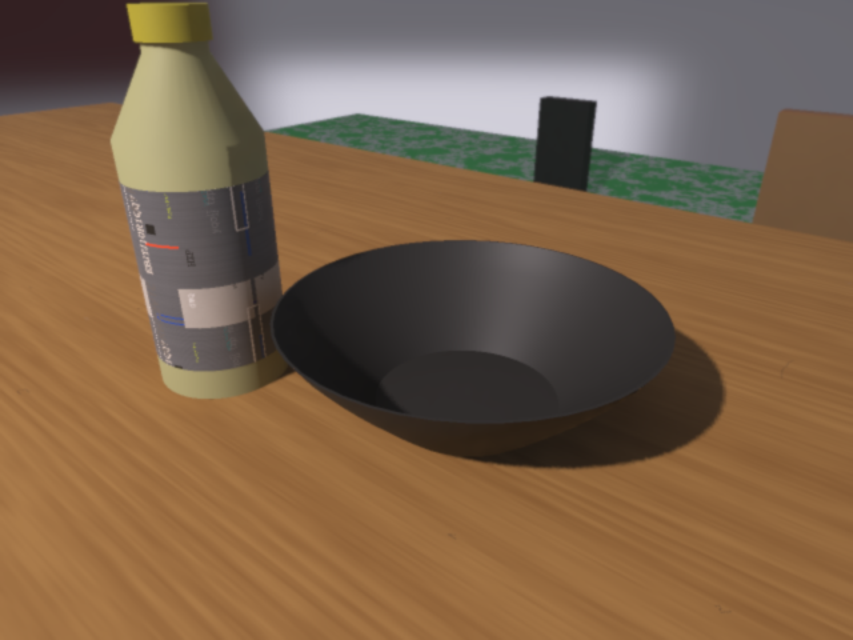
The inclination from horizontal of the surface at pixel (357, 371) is 45°.
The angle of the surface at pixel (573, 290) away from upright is 40°.
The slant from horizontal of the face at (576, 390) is 45°.
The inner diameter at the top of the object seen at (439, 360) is 16.2 cm.
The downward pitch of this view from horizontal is 27°.
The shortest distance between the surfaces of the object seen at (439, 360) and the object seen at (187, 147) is 1.1 cm.
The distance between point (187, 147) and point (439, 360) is 14.9 cm.
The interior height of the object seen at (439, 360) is 4.5 cm.
